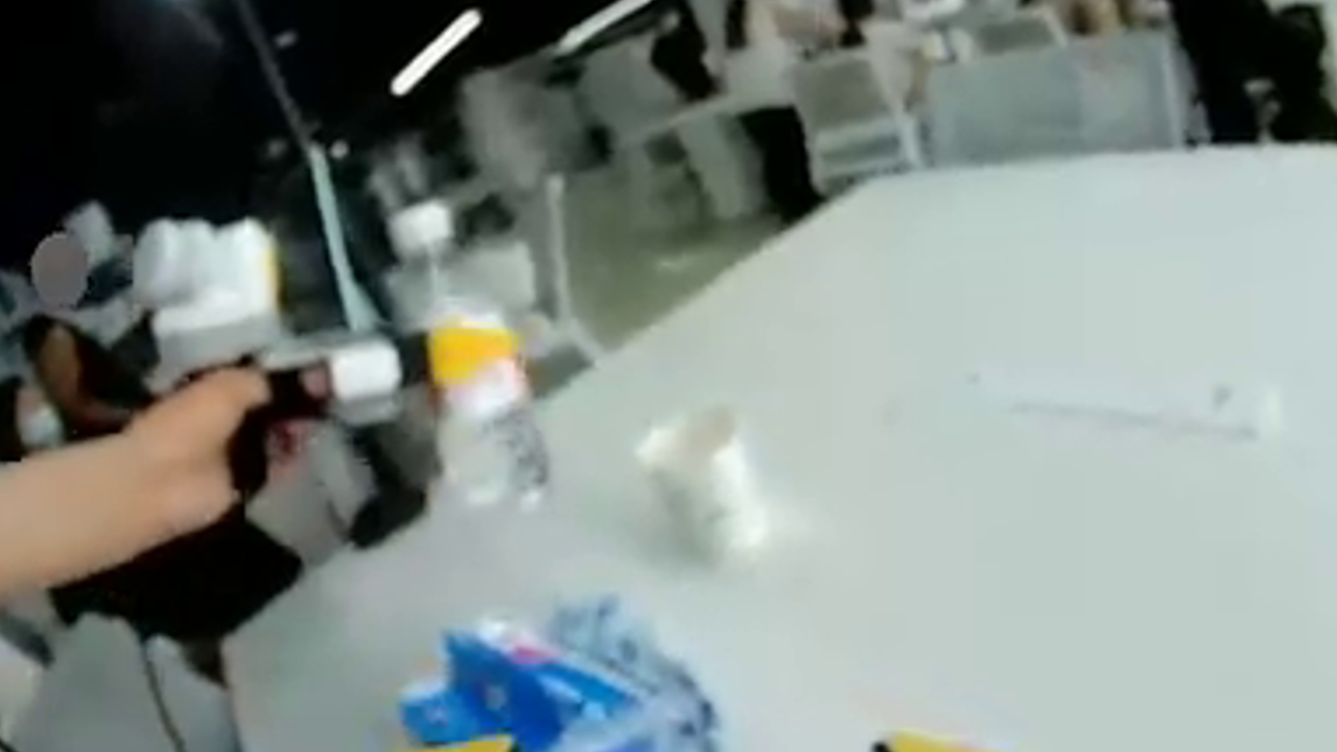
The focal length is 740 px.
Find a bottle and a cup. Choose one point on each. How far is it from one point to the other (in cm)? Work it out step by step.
Bottle: at (484, 407), depth ≈ 35.9 cm
Cup: at (719, 477), depth ≈ 44.4 cm
Offset in the image plane ≈ 12.8 cm
Depth offset = 44.4 - 35.9 = 8.5 cm
Total distance = √(offset in the image plane² + depth offset²) = √(12.8² + 8.5²) = 15.4 cm
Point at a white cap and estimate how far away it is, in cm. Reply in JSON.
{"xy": [421, 225], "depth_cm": 37.6}
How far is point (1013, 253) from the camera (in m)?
0.705
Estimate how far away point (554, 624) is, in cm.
44.1
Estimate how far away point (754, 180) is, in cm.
423.9
